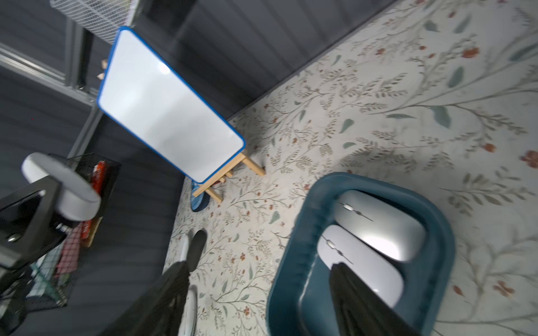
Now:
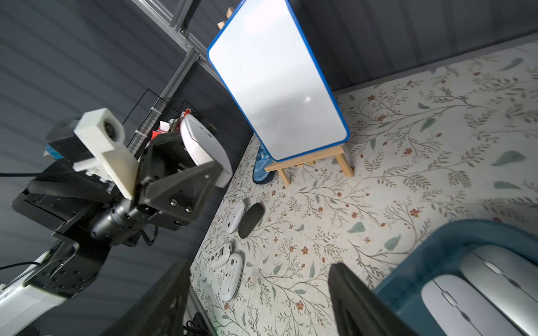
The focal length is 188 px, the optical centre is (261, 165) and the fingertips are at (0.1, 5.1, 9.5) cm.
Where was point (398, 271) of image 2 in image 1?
[293, 238]
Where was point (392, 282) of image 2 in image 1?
[292, 250]
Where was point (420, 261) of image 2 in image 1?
[309, 223]
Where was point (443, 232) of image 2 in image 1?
[315, 192]
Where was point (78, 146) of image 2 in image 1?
out of view
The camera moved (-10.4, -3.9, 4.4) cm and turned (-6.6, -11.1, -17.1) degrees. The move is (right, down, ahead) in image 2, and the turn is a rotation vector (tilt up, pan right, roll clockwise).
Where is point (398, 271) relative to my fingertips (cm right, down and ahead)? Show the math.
In image 1: (293, 238)
Lens distortion: small
Without the rotation = (293, 238) rotated by (6.6, 11.1, 17.1) degrees = (309, 228)
Shift in x = 309 - 398 = -89 px
Pixels from centre = 309 - 261 = 48 px
Depth = (focal length × move right - pixels from centre × move ahead) / shift = (188 × (-10.4) - 48 × 4.4) / (-89) = (-1955.2 - 211.2) / (-89) = -2166.4 / (-89) = 24.3 cm
Right of the camera ≈ 17.8 cm
Down from the camera ≈ 12.8 cm
Offset = (right, down, depth) - fingertips = (17.8, 12.8, 24.3) - (0.1, 5.1, 9.5) = (17.7, 7.7, 14.8) cm
Would the fingertips close on that exact spot? no
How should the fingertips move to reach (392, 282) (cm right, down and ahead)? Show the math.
In image 1: (292, 250)
Lens distortion: small
Without the rotation = (292, 250) rotated by (6.6, 11.1, 17.1) degrees = (305, 239)
Shift in x = 305 - 392 = -87 px
Pixels from centre = 305 - 261 = 44 px
Depth = (focal length × move right - pixels from centre × move ahead) / shift = (188 × (-10.4) - 44 × 4.4) / (-87) = (-1955.2 - 193.6) / (-87) = -2148.8 / (-87) = 24.7 cm
Right of the camera ≈ 17.3 cm
Down from the camera ≈ 14.5 cm
Offset = (right, down, depth) - fingertips = (17.3, 14.5, 24.7) - (0.1, 5.1, 9.5) = (17.2, 9.4, 15.2) cm
Would the fingertips close on that exact spot? no
